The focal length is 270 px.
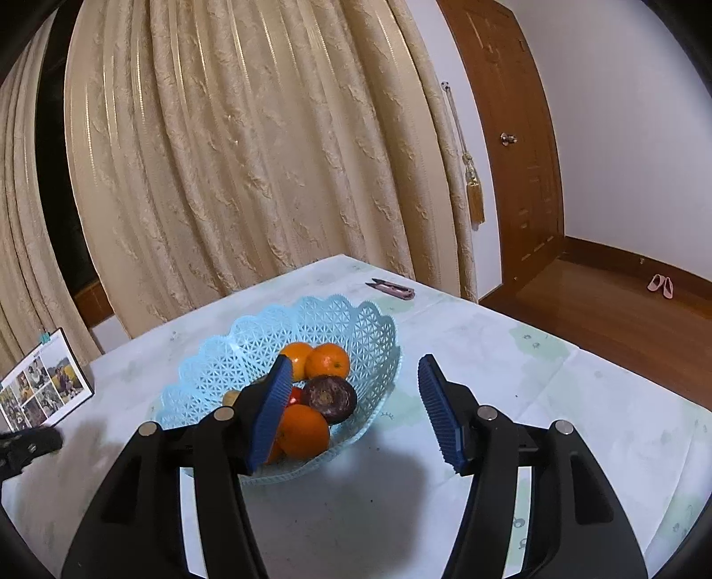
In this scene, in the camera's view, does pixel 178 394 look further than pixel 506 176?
No

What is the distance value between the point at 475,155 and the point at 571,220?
4.115ft

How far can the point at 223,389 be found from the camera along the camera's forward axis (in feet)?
0.79

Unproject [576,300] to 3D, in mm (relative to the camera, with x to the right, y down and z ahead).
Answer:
(1363, 51, 1258)

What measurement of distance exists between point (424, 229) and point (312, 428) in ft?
2.64

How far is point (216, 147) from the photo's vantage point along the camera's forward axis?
60.5cm

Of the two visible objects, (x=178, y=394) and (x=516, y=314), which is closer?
(x=178, y=394)

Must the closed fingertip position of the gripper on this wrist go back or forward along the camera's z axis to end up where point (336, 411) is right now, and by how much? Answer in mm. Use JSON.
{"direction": "forward", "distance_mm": 57}

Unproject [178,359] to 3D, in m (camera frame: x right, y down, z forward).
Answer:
(-0.267, 0.103, 0.348)

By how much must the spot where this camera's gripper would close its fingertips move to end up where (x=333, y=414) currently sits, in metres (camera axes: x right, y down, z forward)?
(-0.015, 0.052, 0.056)

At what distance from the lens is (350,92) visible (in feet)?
2.14

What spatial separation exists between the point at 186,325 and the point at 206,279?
1.017 ft

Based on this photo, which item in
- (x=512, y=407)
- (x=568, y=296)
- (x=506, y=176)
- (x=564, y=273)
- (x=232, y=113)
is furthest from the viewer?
(x=564, y=273)

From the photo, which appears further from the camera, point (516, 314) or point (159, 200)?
point (516, 314)

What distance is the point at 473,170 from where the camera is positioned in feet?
3.41

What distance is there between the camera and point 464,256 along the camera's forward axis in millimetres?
931

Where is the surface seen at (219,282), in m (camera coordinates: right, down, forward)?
(-0.384, -0.029, 0.719)

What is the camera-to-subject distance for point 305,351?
248 mm

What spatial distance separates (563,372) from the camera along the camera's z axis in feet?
0.55

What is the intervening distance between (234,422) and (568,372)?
0.23m

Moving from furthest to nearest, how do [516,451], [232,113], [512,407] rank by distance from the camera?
[232,113] > [512,407] > [516,451]

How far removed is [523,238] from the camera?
140.2 cm

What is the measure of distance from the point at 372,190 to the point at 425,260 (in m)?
0.30

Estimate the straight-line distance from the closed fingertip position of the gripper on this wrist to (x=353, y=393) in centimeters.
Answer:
7.8

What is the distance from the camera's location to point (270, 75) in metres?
0.59

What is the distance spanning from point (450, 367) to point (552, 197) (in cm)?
199.5

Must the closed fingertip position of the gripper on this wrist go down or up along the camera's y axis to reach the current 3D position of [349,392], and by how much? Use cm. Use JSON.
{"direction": "down", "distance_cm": 3.8}
